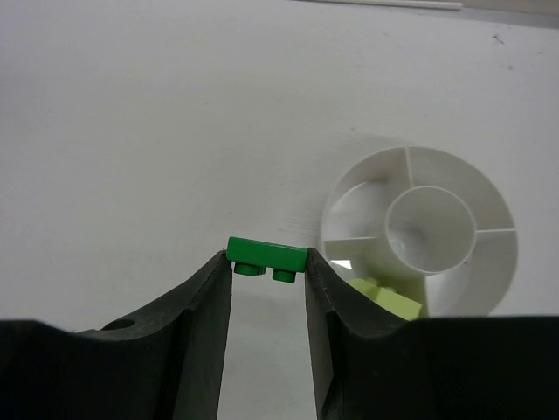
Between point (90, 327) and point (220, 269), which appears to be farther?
point (90, 327)

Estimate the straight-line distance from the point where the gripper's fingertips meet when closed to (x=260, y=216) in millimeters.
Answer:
222

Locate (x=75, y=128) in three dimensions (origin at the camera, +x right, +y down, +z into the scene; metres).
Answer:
(-0.247, -0.101, 0.410)

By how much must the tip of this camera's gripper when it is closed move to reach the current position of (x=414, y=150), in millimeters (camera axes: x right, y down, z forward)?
(113, -69, 131)

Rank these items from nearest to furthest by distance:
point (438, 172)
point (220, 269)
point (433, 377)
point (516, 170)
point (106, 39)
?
point (433, 377) < point (220, 269) < point (438, 172) < point (516, 170) < point (106, 39)

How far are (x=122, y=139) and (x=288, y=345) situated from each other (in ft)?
0.97

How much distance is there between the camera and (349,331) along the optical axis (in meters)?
0.06

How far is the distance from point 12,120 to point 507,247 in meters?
0.54

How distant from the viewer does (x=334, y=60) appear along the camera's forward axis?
0.42 metres

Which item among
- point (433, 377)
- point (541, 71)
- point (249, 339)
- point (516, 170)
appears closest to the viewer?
point (433, 377)

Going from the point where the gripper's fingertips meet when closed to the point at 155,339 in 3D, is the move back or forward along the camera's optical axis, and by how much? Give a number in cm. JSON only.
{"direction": "back", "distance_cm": 9.0}

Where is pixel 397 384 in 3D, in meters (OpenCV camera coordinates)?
(0.014, 0.021, 0.042)

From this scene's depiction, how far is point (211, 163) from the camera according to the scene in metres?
0.39

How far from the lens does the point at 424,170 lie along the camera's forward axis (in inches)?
11.14

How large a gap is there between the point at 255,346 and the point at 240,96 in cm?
27.8

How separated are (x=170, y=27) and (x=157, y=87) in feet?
0.29

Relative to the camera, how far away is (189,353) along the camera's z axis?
0.08 meters

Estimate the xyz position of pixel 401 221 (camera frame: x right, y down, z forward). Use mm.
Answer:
(115, 9, 331)

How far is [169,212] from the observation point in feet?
1.24

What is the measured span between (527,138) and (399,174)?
0.651 feet

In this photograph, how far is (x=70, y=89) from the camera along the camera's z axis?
1.396ft

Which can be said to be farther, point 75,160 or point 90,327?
point 75,160

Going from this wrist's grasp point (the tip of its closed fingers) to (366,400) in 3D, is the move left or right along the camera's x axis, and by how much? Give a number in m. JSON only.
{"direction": "right", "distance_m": 0.019}

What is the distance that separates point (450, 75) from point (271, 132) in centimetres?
22.2

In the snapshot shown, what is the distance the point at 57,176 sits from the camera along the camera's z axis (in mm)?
395

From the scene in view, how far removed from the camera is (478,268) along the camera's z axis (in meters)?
0.30

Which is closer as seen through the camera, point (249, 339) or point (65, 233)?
point (249, 339)
